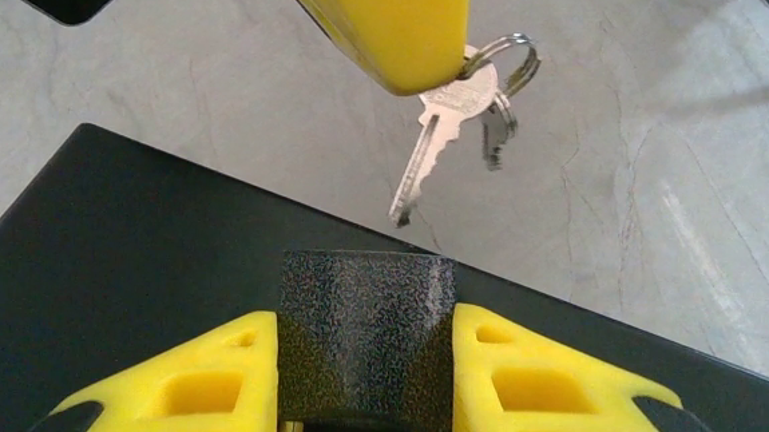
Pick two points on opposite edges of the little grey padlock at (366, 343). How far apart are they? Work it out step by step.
Real size ≈ 2.7 cm
Endpoints: (366, 252), (366, 427)
Apparent size = 427 − 252 = 175 px
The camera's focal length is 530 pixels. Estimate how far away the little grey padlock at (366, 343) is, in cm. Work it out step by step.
Depth = focal length × real size / apparent size = 530 × 2.7 / 175 = 8.2 cm
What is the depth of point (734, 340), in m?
0.239
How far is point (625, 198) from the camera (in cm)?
28.4
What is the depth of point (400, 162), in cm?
32.4
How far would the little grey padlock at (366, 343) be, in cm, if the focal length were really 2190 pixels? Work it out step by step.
Depth = focal length × real size / apparent size = 2190 × 2.7 / 175 = 33.8 cm
